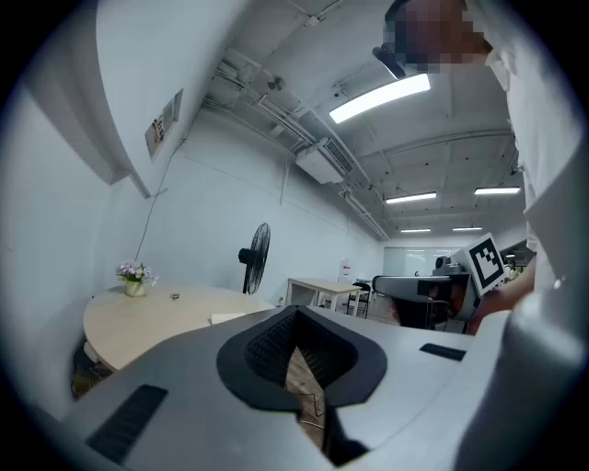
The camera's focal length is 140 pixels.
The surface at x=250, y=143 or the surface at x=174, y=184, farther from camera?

the surface at x=250, y=143

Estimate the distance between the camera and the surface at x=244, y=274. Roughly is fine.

6 feet

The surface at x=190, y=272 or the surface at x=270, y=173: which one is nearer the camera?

the surface at x=190, y=272

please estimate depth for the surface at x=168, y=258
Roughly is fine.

4 feet

